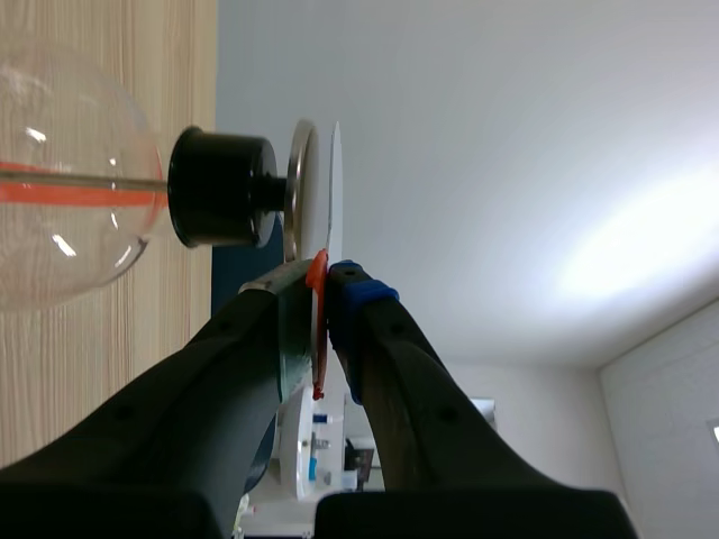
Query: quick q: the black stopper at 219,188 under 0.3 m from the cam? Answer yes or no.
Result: yes
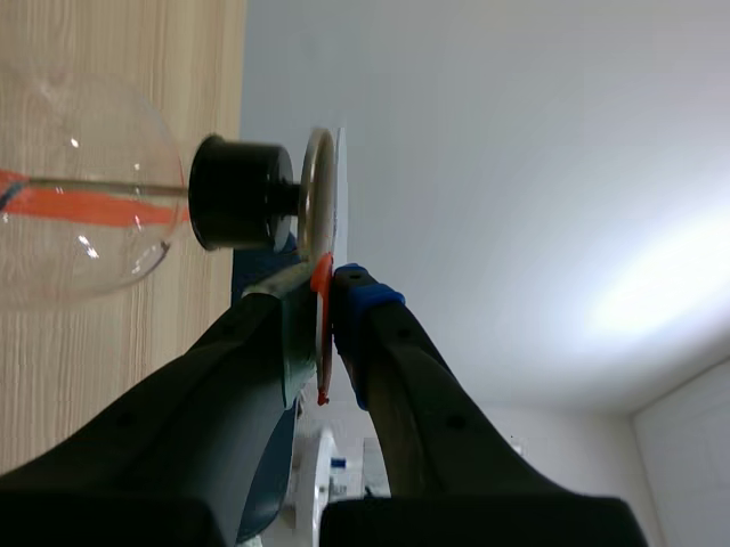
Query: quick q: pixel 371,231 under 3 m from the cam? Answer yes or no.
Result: yes
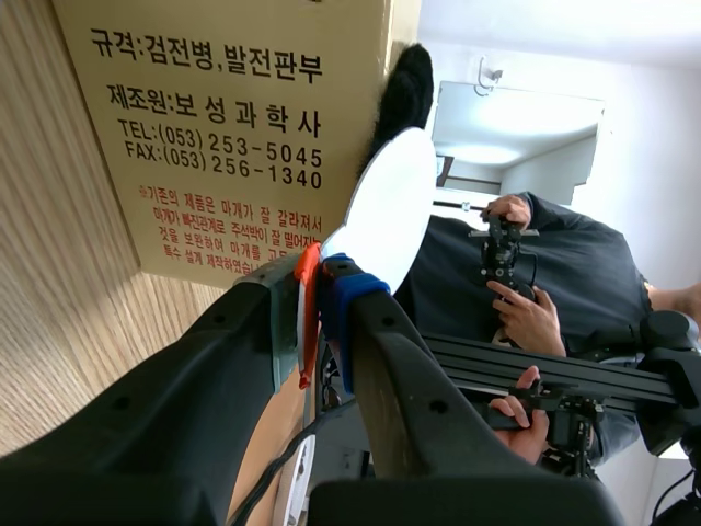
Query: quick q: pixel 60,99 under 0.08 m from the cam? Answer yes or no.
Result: no
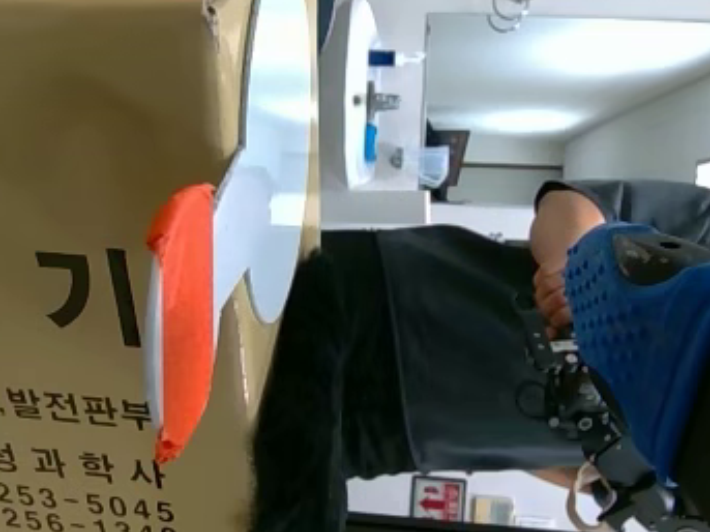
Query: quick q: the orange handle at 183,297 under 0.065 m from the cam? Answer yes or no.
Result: no
